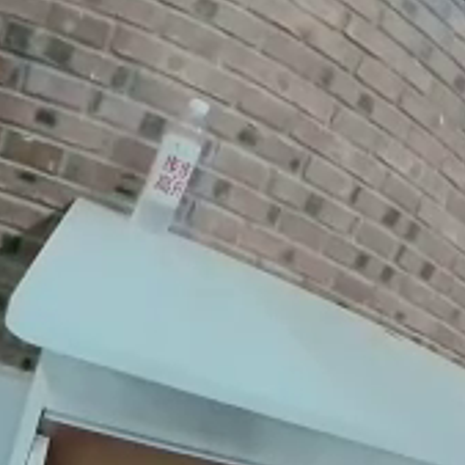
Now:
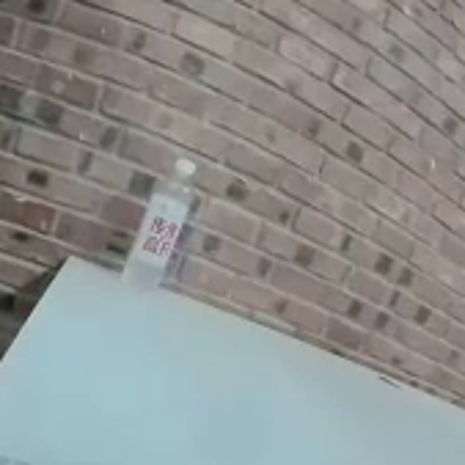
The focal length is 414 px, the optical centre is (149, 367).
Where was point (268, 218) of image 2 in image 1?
[278, 165]
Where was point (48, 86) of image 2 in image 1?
[58, 25]
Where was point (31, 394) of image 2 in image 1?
[63, 299]
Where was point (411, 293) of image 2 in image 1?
[416, 248]
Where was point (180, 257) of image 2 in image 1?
[190, 200]
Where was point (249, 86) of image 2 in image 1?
[262, 32]
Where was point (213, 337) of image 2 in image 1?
[225, 277]
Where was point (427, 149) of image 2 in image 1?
[437, 105]
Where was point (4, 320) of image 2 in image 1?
[8, 263]
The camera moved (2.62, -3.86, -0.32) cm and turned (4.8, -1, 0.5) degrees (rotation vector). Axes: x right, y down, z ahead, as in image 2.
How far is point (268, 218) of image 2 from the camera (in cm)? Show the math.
In image 1: (278, 165)
Lens distortion: too large to triangulate
Estimated depth ≈ 75.7 cm
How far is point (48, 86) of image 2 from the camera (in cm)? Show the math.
In image 1: (58, 25)
Lens distortion: too large to triangulate
Estimated depth ≈ 61.5 cm
